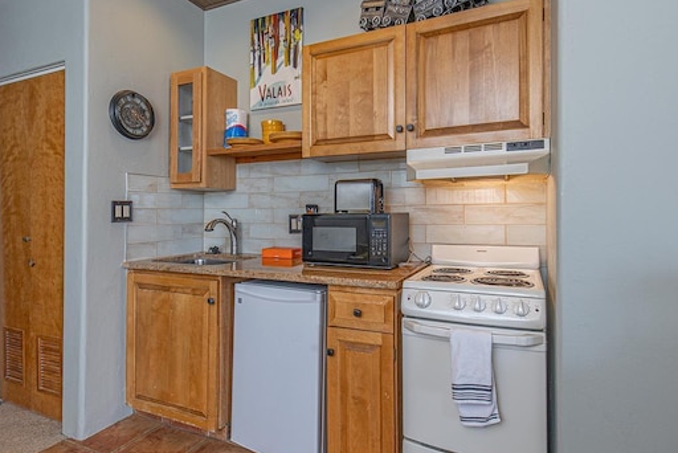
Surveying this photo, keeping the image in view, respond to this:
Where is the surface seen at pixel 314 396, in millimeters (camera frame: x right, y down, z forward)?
(-111, 776, 1756)

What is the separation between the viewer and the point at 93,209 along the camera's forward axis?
2100 millimetres

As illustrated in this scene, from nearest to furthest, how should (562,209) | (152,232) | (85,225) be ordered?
(562,209)
(85,225)
(152,232)

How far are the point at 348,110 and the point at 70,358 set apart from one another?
205 cm

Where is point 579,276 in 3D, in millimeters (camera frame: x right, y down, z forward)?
(701, 143, 1105)

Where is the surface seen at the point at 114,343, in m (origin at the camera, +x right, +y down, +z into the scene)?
(-1.31, 0.68, 2.24)

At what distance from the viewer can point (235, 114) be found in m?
2.52

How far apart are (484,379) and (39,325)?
248 centimetres

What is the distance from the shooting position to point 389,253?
1.90 m

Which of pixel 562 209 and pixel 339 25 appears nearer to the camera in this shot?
pixel 562 209

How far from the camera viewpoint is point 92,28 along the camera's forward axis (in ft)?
6.78

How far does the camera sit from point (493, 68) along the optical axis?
171 centimetres

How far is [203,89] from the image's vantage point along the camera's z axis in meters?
2.43

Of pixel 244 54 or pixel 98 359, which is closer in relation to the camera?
pixel 98 359

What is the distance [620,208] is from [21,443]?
2.90m

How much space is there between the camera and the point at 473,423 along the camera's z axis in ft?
4.66

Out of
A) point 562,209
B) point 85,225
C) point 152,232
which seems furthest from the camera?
point 152,232

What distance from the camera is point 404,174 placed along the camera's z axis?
2.25 m

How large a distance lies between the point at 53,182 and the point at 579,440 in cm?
274

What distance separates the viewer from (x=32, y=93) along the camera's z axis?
2.28 meters

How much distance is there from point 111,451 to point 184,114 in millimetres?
2017

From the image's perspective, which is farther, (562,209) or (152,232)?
(152,232)

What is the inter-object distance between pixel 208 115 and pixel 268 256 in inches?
39.8
